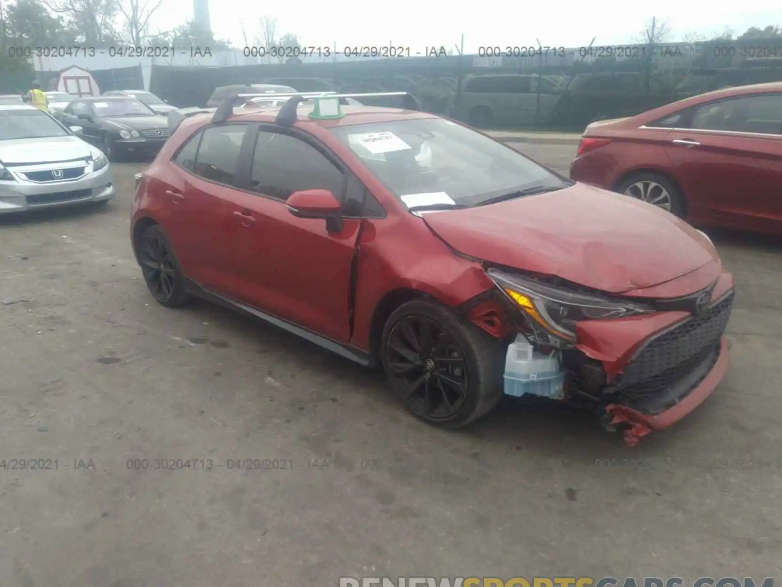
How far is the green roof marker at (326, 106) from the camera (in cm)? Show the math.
Edges: (308, 114), (343, 114)
Real size parallel to the image plane ≈ 22.5 cm
Size in pixels = 343 - 308 = 35 px
Focal length ≈ 700 px
Depth = focal length · real size / size in pixels = 700 · 22.5 / 35 = 450.0 cm
